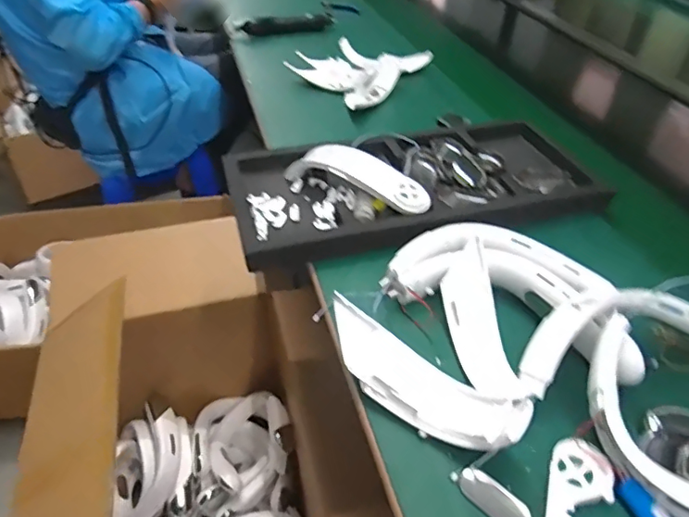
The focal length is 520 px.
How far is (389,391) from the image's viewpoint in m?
0.43

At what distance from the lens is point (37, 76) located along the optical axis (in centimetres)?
117.9

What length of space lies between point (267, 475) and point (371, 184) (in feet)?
1.92

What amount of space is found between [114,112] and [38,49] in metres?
0.19

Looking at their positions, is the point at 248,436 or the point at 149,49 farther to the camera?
the point at 149,49

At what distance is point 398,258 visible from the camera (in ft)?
1.74

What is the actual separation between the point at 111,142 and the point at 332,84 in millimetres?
621

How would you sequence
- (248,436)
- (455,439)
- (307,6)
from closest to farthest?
1. (455,439)
2. (248,436)
3. (307,6)

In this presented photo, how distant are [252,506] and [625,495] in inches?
26.51

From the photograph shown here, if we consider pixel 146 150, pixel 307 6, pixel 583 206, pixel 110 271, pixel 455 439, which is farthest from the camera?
pixel 307 6

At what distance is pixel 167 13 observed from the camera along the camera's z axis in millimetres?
1253

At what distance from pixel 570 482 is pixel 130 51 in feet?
4.23

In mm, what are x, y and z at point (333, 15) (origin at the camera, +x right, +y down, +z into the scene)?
(-23, -529, 1137)

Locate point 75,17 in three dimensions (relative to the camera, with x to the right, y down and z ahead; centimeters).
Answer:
(-53.6, -48.1, 104.2)

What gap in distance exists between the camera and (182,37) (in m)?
1.34

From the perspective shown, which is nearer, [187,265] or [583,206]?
[583,206]

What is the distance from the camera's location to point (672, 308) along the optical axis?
0.44 m

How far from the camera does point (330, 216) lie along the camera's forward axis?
2.003ft

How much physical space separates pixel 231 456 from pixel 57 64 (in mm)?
930

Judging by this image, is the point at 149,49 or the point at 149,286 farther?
the point at 149,49

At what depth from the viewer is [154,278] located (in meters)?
0.93

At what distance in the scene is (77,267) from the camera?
891 millimetres

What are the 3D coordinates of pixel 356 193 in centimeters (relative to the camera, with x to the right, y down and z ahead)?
(1.4, -8.0, 64.1)
